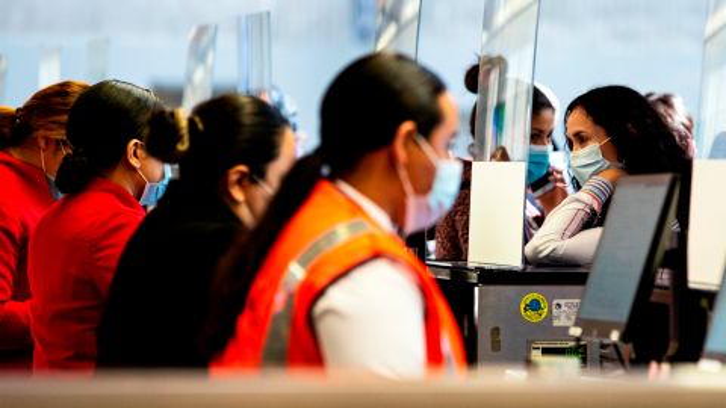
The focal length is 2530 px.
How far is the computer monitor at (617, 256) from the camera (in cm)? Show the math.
Edges: (653, 174), (602, 339)
Real size ~ 31.7 cm
Size in pixels = sqrt((653 - 602)**2 + (339 - 174)**2) = 173 px
Depth = focal length * real size / size in pixels = 2530 * 31.7 / 173 = 463.6 cm
